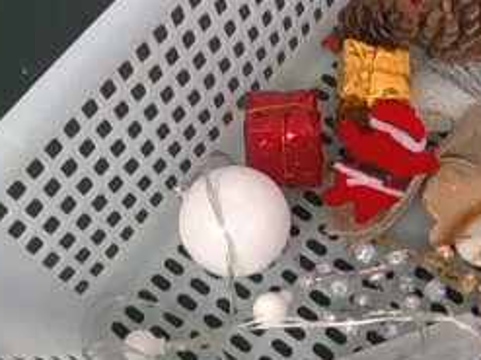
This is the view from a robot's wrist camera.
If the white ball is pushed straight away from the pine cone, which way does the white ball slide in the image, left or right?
left

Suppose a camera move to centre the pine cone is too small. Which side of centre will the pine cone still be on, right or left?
right

